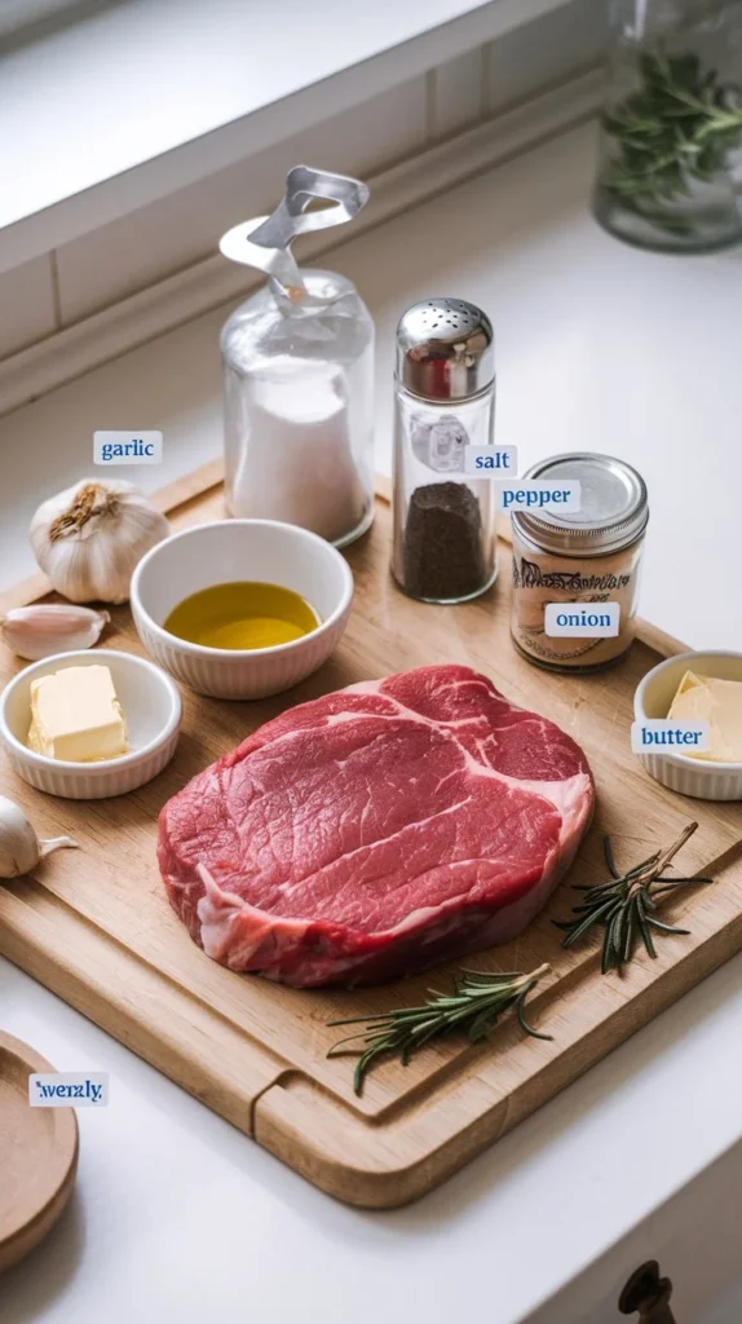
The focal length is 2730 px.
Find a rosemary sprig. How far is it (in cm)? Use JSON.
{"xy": [440, 1018], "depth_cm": 105.0}
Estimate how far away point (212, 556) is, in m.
1.238
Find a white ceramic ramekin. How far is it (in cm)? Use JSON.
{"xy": [229, 566], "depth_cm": 124.1}
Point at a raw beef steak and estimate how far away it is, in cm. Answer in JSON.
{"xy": [378, 829], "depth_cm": 109.9}
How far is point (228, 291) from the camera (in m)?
1.458
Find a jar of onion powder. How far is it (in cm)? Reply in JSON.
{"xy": [579, 565], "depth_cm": 117.7}
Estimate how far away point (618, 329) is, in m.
1.453
